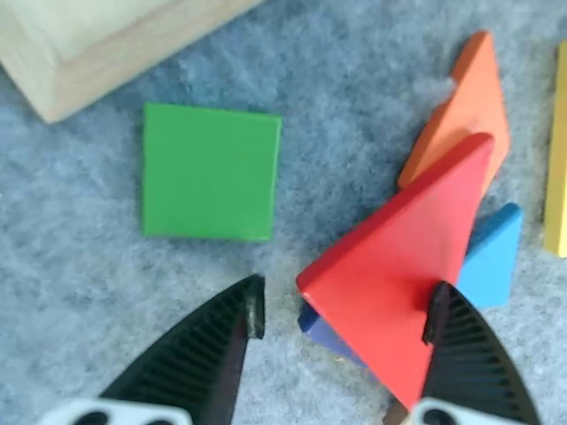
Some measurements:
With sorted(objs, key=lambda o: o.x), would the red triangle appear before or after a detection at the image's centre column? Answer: after
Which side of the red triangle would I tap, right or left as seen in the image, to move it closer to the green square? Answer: right
